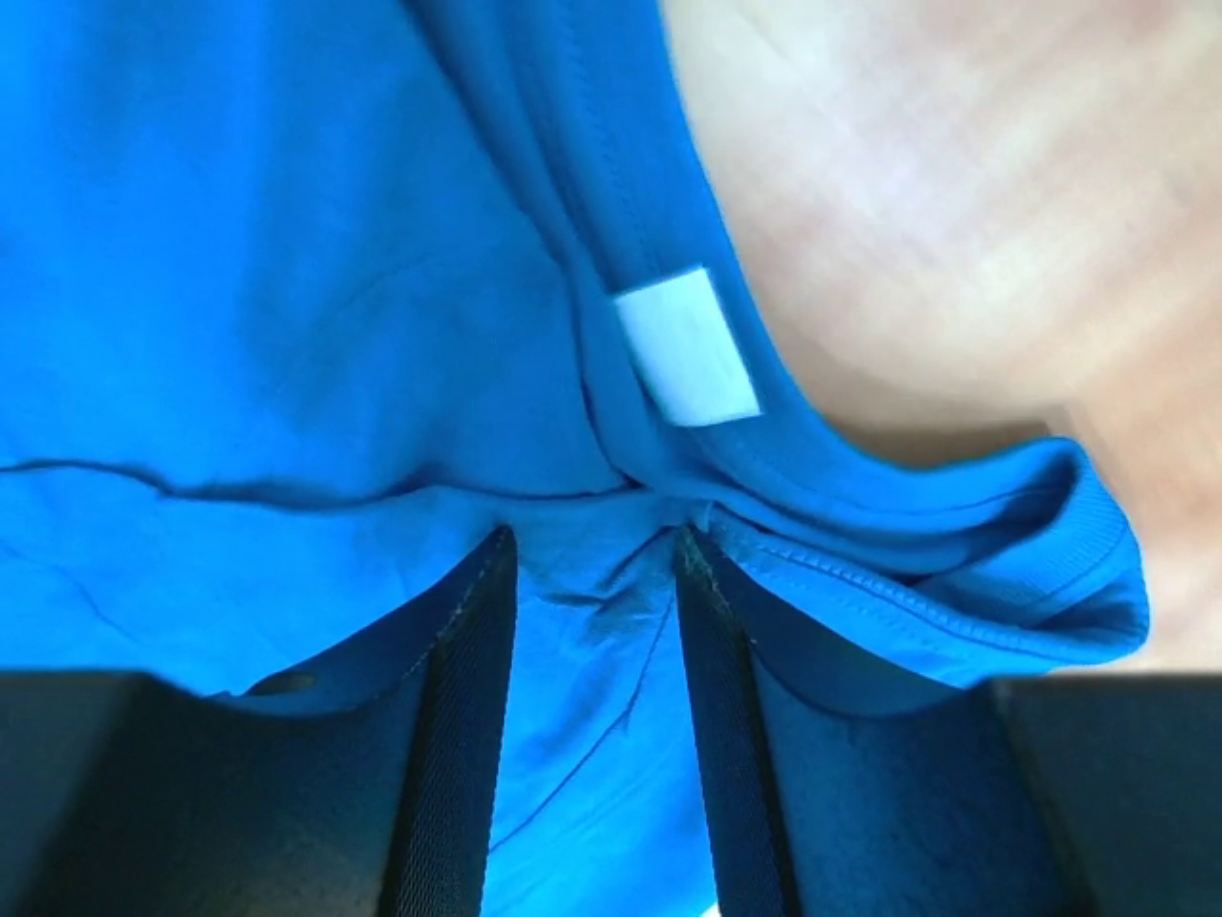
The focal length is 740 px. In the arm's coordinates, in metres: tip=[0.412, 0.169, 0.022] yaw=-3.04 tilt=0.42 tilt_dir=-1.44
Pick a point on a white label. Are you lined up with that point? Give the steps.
White label: pixel (690, 362)
Going straight down, the gripper lands at: (597, 545)
Error right in the picture ≈ 0.016 m
Error up in the picture ≈ 0.042 m
Picture right, in the arm's axes = (cos(yaw), sin(yaw)) = (cos(-3.04), sin(-3.04)) = (-0.995, -0.101)
Picture up, in the arm's axes = (-sin(yaw), cos(yaw)) = (0.101, -0.995)
Move = error right × picture right + error up × picture up = 0.016 × (-0.995, -0.101) + 0.042 × (0.101, -0.995) = (-0.012, -0.043) m
Goal = tip + move = (0.412, 0.169) + (-0.012, -0.043) = (0.400, 0.126) m
Distance to move = √((-0.012)² + (-0.043)²) = 0.045 m
Lined up (within 0.02 m)? 0.045 ≥ 0.02, so no
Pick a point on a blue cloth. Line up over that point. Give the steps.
Blue cloth: pixel (319, 243)
Going straight down, the gripper lands at: (597, 545)
Error right in the picture ≈ -0.047 m
Error up in the picture ≈ 0.061 m
Picture right, in the arm's axes = (cos(yaw), sin(yaw)) = (cos(-3.04), sin(-3.04)) = (-0.995, -0.101)
Picture up, in the arm's axes = (-sin(yaw), cos(yaw)) = (0.101, -0.995)
Move = error right × picture right + error up × picture up = -0.047 × (-0.995, -0.101) + 0.061 × (0.101, -0.995) = (0.053, -0.056) m
Goal = tip + move = (0.412, 0.169) + (0.053, -0.056) = (0.465, 0.113) m
Distance to move = √(0.053² + (-0.056)²) = 0.077 m
Already lined up (within 0.02 m)? 0.077 ≥ 0.02, so no
